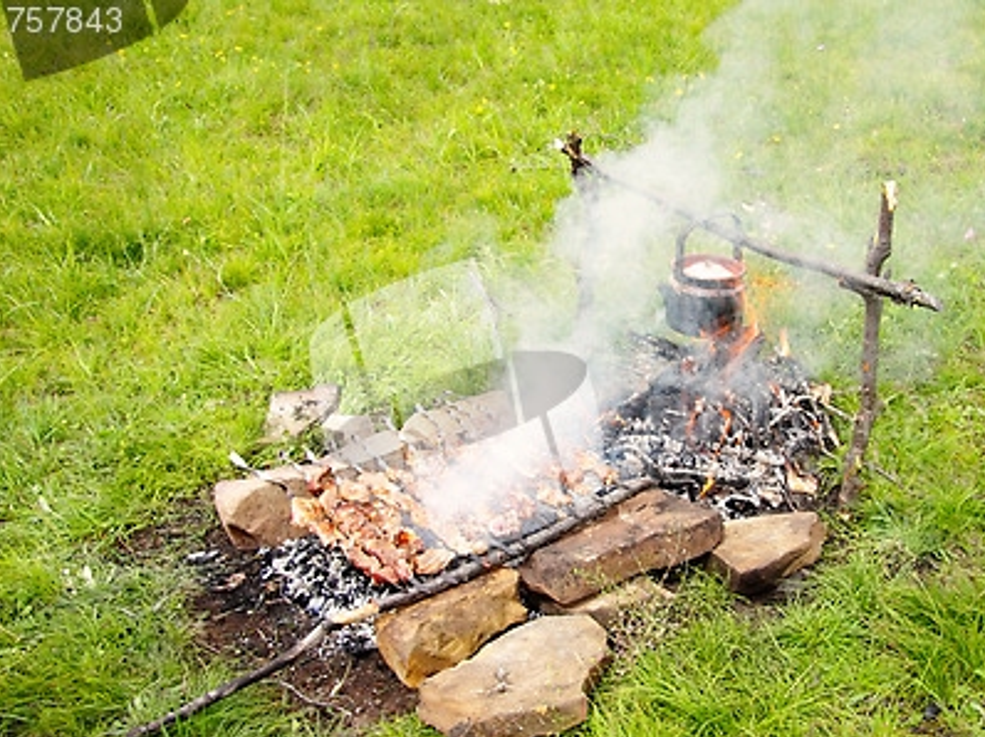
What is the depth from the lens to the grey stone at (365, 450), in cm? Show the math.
Opposite edges: (333, 455), (407, 446)
Physical size across the line of sight ≈ 36.4 cm
Size in the image = √((407 - 333)² + (455 - 446)²) = 75 px
Focal length ≈ 780 px
Distance from the camera = focal length × physical size / size in the image = 780 × 36.4 / 75 = 378.6 cm
